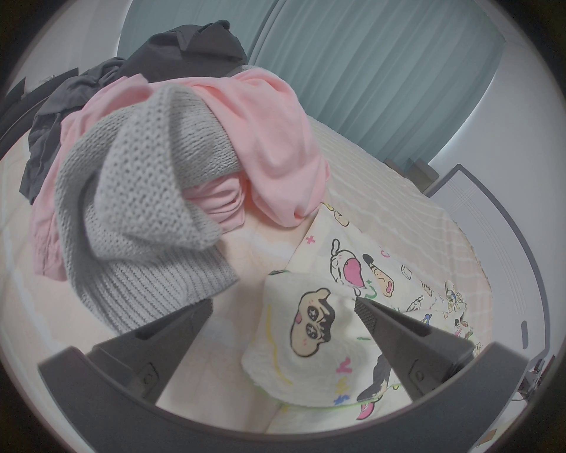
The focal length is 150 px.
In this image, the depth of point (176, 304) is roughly 7.2 centimeters.
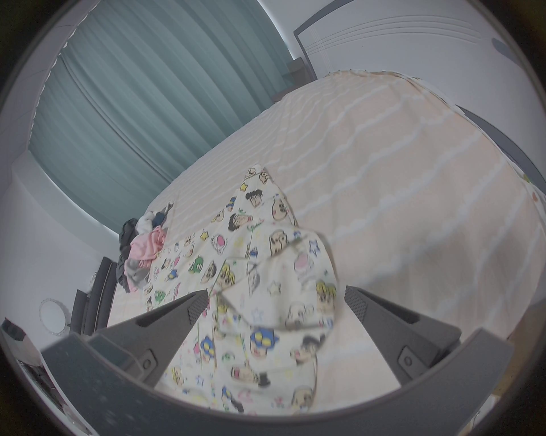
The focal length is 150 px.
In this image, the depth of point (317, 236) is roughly 21.4 centimeters.
